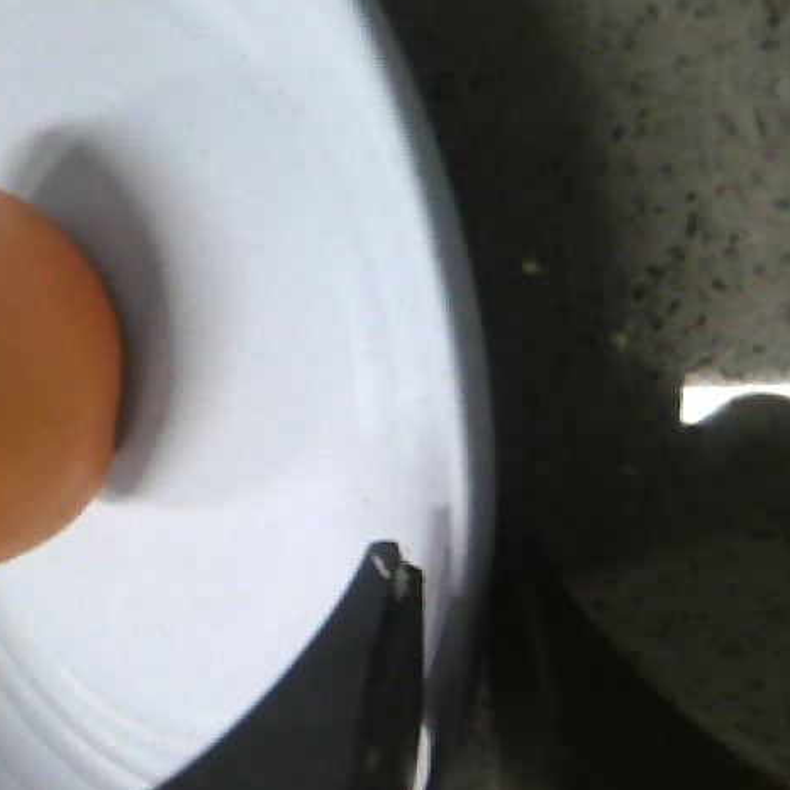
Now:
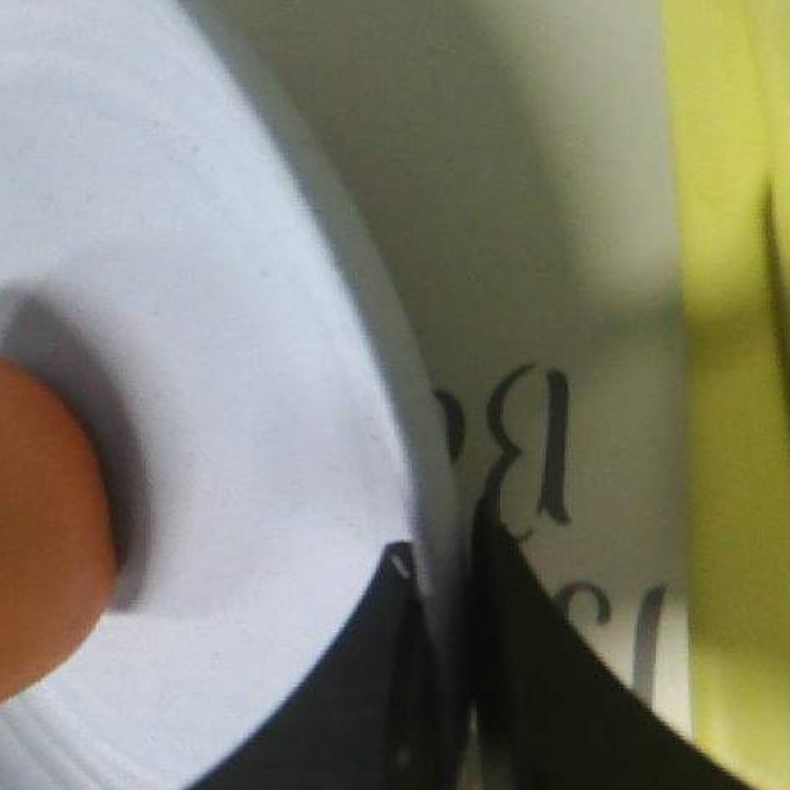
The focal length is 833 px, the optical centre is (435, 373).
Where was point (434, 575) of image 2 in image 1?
on the gripper
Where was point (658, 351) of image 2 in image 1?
out of view
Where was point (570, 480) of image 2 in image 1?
out of view
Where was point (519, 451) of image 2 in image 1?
out of view
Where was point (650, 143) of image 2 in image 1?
out of view
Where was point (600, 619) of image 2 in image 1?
out of view
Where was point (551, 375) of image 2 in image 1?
out of view
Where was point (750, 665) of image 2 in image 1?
out of view
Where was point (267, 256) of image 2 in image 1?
out of view
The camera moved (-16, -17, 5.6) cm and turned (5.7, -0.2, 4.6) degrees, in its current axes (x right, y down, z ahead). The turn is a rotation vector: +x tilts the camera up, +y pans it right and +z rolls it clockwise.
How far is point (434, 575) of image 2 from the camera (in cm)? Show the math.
Same point in image 1: it moves with the camera, so can't triangulate
Depth by eye: about 10.0 cm
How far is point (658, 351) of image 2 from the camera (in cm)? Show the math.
Same point in image 1: out of view, so can't triangulate
Depth by eye: about 13.2 cm
